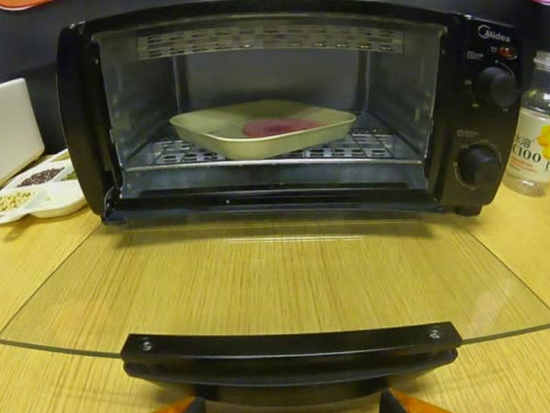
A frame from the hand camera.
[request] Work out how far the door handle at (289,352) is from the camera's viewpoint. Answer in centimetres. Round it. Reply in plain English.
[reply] The z-distance from the camera to the door handle at (289,352) is 11 cm.
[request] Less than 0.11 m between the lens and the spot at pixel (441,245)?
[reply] no
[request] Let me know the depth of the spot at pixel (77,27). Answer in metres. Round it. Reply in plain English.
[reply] The camera sees the spot at pixel (77,27) at a depth of 0.19 m.
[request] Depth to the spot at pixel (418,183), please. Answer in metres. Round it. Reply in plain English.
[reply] The camera is separated from the spot at pixel (418,183) by 0.26 m.
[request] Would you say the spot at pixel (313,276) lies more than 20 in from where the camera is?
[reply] no
